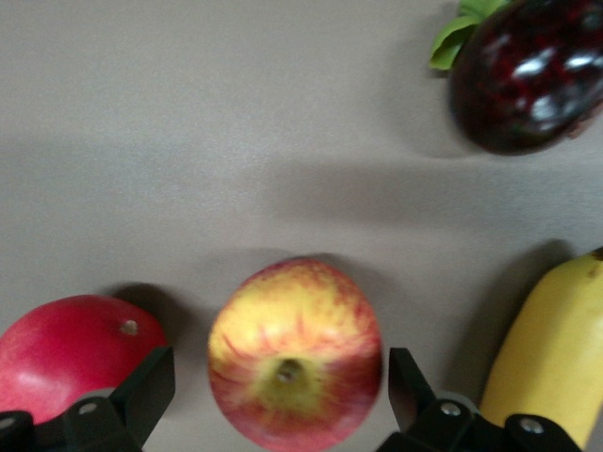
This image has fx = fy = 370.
Question: Estimate depth: the banana. (Unit: mm)
Answer: 153 mm

Question: tool tip to the apple near [296, 367], distance please
(Unit: mm)
Answer: 34 mm

Question: Compared with the jaws, is the banana on the left or the right?
Answer: right

